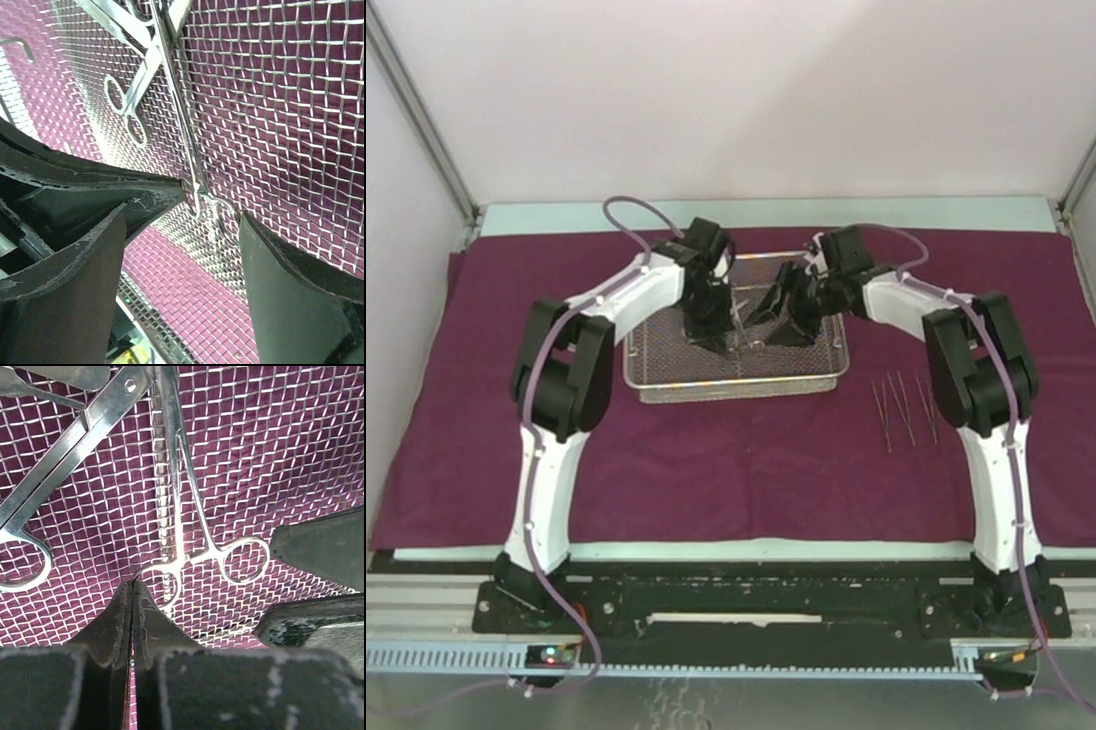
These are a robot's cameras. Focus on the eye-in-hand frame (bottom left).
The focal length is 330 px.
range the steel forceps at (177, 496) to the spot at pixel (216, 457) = 0.021 metres
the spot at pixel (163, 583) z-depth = 0.162 metres
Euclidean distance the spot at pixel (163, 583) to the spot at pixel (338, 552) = 0.077 metres
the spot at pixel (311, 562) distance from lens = 0.150 metres
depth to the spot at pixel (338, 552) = 0.144 metres
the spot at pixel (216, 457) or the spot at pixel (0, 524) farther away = The spot at pixel (216, 457)
